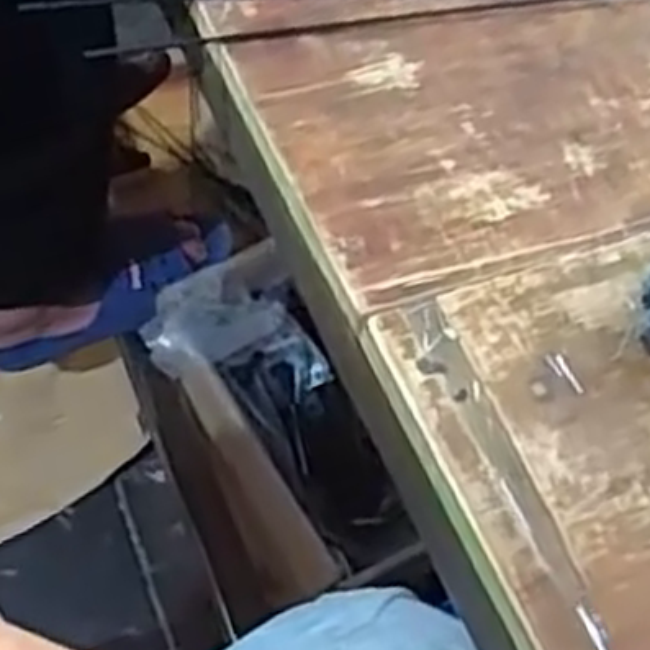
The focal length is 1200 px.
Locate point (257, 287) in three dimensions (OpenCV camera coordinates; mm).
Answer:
(-61, -35, 1089)

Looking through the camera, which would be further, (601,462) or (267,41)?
(267,41)

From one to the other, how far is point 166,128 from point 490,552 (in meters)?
1.101

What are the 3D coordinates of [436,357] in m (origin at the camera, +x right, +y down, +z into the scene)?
(0.041, 0.011, 0.444)

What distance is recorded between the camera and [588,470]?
0.423 m

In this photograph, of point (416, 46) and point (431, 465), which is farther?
point (416, 46)

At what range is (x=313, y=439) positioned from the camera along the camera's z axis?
3.395 ft

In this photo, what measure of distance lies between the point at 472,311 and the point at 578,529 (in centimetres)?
9.0

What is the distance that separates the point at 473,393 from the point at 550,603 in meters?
0.078

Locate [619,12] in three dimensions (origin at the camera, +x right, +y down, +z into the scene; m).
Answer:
(0.139, -0.147, 0.556)

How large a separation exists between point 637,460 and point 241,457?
63.8cm

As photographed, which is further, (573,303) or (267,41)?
(267,41)

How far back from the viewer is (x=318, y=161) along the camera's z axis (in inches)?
19.28

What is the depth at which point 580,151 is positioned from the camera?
50.7cm

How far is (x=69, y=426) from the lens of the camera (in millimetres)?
1242

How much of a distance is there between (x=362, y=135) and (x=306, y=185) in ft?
0.115

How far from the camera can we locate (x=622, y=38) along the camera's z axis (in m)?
0.547

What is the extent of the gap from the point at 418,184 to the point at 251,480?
1.921 ft

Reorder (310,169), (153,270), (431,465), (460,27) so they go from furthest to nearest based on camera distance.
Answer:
(153,270), (460,27), (310,169), (431,465)

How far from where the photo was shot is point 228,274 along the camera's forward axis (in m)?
1.066

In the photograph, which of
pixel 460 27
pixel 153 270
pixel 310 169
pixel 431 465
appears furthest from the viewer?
pixel 153 270

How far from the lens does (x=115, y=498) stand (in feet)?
3.877

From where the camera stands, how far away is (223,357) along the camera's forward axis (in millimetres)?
1033
